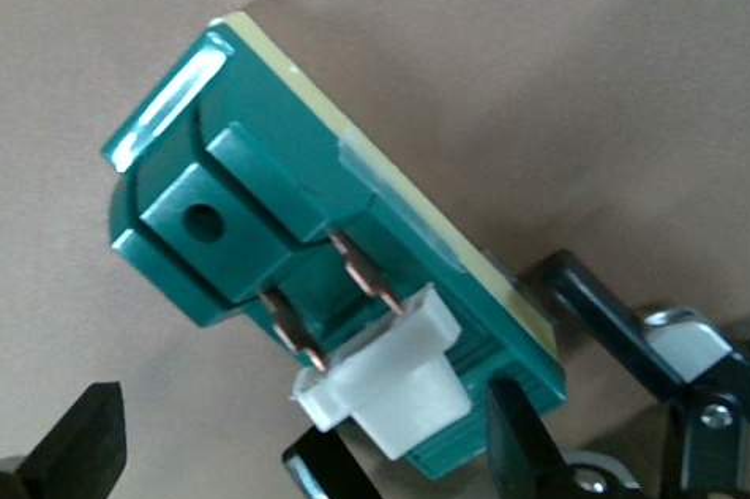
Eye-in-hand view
<question>is the white lever left of the jaws</question>
<answer>nope</answer>
<question>Which way, up or down in its own camera frame, should the end effector shift to point directly at the white lever?</question>
<answer>up</answer>
